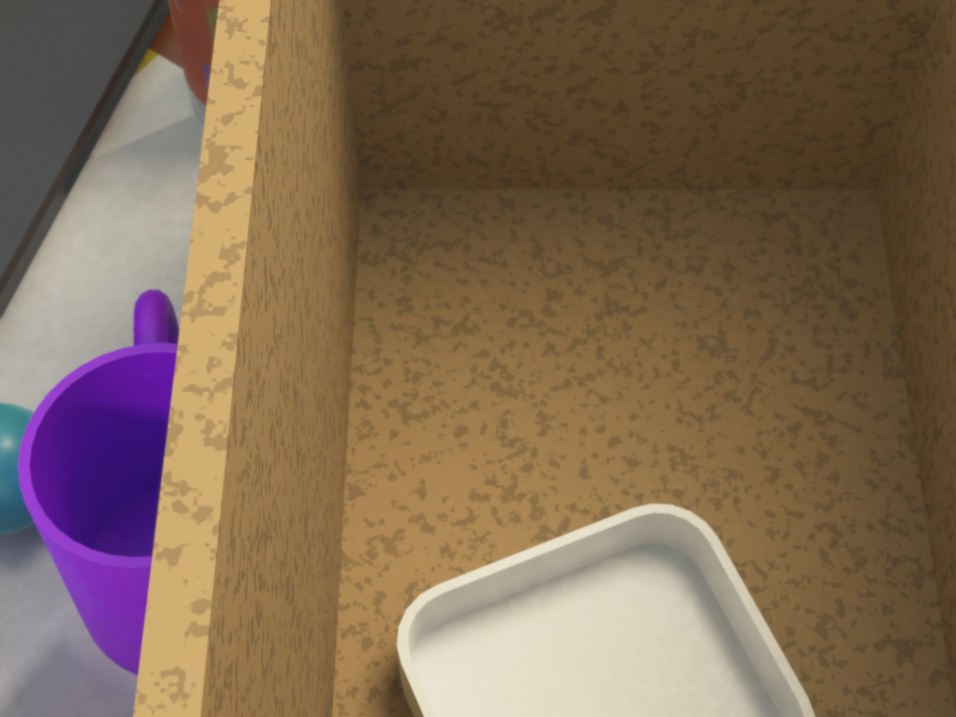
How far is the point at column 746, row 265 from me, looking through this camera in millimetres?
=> 573 millimeters
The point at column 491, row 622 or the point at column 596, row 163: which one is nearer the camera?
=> The point at column 491, row 622
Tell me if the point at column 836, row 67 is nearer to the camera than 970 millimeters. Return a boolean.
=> True
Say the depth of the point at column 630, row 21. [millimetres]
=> 521 millimeters
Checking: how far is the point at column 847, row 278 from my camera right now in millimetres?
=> 570 millimeters
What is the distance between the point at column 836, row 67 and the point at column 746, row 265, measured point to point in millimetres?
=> 74 millimeters
